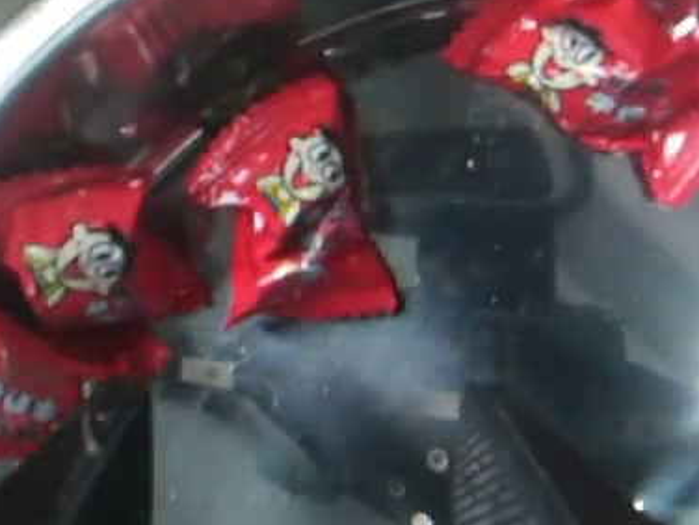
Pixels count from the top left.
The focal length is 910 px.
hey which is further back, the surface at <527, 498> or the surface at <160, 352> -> The surface at <160, 352>
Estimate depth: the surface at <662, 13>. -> Roughly 13.1 cm
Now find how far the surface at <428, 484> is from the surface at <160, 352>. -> Roughly 5.0 cm
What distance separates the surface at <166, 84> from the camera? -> Roughly 13.9 cm
